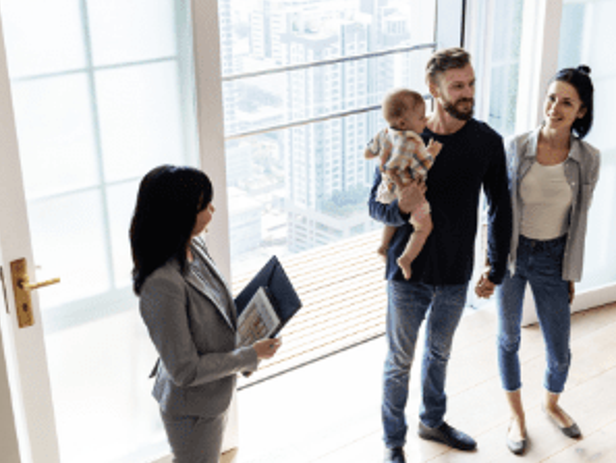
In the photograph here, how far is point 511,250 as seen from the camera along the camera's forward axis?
3251 millimetres

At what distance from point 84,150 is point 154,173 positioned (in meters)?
0.64

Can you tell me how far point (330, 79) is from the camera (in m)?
4.99

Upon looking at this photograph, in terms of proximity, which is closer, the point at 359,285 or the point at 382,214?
the point at 382,214

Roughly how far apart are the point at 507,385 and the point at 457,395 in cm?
41

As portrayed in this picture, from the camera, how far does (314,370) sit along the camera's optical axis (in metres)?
4.11

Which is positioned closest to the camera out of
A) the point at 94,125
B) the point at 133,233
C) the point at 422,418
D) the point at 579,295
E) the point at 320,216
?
the point at 133,233

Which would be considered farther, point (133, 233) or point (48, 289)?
point (48, 289)

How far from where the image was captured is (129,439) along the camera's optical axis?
329cm

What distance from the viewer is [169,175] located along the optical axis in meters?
2.29

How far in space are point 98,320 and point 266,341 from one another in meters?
0.74

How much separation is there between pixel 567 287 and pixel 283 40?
6.97 feet

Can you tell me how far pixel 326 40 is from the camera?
4925 millimetres

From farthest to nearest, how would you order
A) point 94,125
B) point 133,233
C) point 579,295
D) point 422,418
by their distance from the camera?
1. point 579,295
2. point 422,418
3. point 94,125
4. point 133,233

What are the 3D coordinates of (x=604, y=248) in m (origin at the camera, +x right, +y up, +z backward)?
(1.46, -0.08, -4.58)

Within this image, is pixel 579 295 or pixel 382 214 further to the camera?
pixel 579 295

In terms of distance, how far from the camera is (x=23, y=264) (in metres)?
2.78

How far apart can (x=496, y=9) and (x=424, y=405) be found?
5.73 ft

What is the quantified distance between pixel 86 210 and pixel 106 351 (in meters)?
0.49

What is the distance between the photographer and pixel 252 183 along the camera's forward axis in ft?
16.1

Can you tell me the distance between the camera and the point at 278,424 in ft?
12.2

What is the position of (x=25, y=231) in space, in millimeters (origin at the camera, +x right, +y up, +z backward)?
(-795, 0, -2766)

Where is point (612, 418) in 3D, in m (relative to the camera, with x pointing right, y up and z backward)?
(1.21, -0.74, -3.70)
